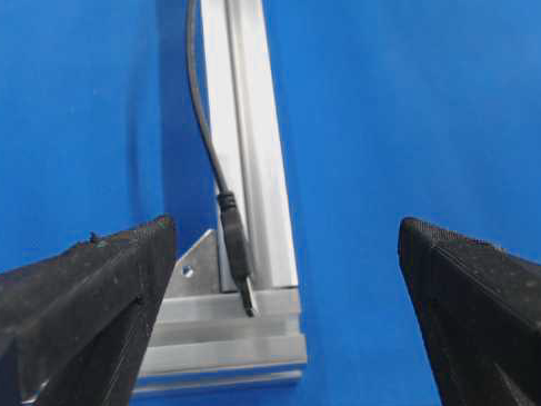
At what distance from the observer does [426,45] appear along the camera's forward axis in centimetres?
38.0

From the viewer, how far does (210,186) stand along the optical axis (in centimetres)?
32.4

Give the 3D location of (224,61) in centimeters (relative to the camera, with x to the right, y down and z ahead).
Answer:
(-2.1, -6.6, 33.0)

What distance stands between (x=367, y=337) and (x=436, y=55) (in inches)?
6.51

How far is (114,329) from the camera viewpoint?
12.8 centimetres

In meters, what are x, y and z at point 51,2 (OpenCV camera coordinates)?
(-0.116, -0.106, 0.374)

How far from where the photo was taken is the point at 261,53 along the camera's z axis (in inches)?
13.11

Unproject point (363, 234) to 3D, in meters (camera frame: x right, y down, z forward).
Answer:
(0.042, 0.014, 0.319)

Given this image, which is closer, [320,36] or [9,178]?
[9,178]

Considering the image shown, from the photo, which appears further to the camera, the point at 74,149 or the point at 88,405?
the point at 74,149

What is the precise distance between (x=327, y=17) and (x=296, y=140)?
3.33 inches

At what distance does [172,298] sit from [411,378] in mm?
102

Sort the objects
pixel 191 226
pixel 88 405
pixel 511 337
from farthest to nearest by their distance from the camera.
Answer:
pixel 191 226 → pixel 88 405 → pixel 511 337

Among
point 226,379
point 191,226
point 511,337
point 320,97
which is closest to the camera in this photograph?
point 511,337

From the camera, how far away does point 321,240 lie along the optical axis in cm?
31.5

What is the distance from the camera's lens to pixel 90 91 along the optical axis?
0.346m

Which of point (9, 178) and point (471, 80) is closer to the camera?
point (9, 178)

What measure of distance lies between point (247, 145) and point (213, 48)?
5.7cm

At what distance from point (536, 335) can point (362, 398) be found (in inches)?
8.21

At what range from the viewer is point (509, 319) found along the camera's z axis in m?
0.091

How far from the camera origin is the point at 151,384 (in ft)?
0.873

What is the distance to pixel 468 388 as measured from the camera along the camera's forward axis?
4.76 inches

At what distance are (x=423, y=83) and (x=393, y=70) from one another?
0.67 inches
